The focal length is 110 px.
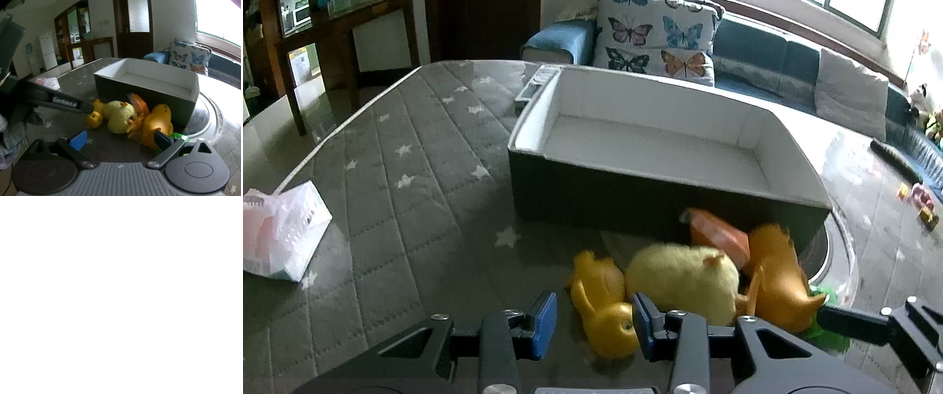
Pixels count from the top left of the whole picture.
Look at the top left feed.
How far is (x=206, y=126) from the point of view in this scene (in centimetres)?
20.7

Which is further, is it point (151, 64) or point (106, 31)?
point (106, 31)

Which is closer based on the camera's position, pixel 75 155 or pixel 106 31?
pixel 75 155

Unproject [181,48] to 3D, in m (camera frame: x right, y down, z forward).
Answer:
(0.860, -0.783, 1.259)

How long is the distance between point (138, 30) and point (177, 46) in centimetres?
117.9

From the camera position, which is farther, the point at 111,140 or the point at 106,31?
the point at 106,31

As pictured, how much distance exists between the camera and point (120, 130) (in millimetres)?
188

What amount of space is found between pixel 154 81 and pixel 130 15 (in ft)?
7.846

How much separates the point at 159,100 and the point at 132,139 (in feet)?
0.320

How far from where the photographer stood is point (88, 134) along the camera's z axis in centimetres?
22.3

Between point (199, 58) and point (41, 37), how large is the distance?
13.112 ft

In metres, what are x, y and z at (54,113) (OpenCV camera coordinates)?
(-0.193, 0.028, 0.283)

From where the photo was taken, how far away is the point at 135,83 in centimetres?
37.4

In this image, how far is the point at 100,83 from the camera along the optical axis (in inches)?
12.13

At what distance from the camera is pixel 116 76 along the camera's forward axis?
14.96 inches

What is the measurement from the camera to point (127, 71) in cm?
43.8

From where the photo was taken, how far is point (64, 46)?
10.790ft
